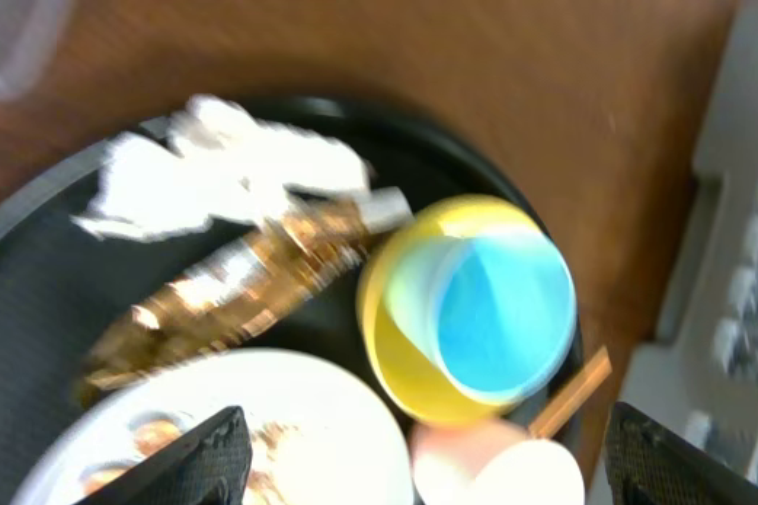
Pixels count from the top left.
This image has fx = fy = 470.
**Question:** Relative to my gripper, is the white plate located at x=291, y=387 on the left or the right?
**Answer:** left

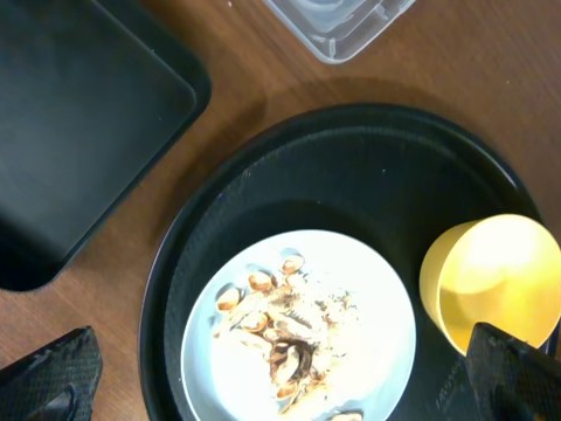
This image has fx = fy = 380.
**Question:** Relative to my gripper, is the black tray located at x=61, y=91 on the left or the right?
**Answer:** left

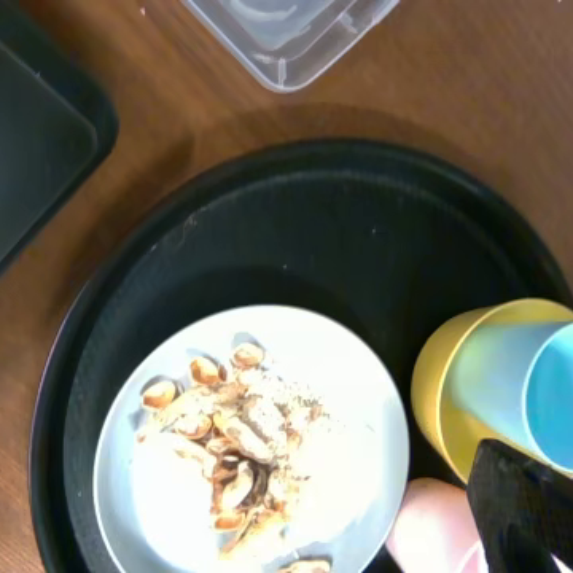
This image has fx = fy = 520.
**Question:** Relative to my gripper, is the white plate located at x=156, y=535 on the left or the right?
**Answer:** left

